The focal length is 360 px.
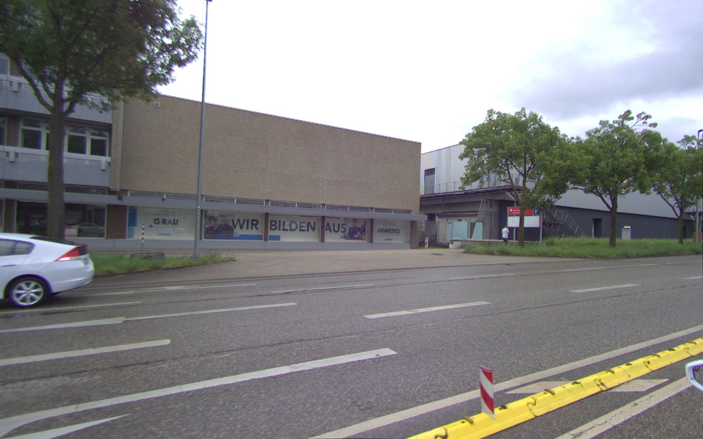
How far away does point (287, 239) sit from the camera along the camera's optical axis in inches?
1162

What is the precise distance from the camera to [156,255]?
12329 mm

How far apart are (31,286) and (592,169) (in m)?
31.3

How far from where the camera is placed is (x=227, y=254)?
15144 mm

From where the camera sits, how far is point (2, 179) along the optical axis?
21.2 metres

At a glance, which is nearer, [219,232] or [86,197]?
[86,197]

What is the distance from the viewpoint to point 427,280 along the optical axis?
10200 millimetres

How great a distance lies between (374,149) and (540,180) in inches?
557

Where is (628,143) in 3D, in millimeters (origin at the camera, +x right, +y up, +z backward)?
(18424, 5093, -24234)

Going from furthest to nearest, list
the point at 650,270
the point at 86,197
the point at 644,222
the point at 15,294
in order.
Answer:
the point at 644,222 > the point at 86,197 > the point at 650,270 > the point at 15,294

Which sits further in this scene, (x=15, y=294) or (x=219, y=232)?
(x=219, y=232)

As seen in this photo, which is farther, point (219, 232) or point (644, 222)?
point (644, 222)

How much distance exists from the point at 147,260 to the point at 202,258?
76.3 inches

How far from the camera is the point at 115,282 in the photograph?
7682 millimetres

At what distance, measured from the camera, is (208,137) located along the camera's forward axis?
87.0ft

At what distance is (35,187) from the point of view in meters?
22.0

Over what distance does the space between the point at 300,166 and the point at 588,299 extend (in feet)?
82.6

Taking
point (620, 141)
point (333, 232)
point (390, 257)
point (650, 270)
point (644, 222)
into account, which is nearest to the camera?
point (650, 270)

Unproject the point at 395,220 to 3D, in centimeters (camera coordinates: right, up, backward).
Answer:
(409, 13, -3562)

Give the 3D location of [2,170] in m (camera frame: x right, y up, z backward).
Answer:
(-19.76, 2.78, -20.23)

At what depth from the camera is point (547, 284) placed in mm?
9618

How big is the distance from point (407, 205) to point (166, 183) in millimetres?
20980

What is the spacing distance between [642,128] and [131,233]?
1400 inches
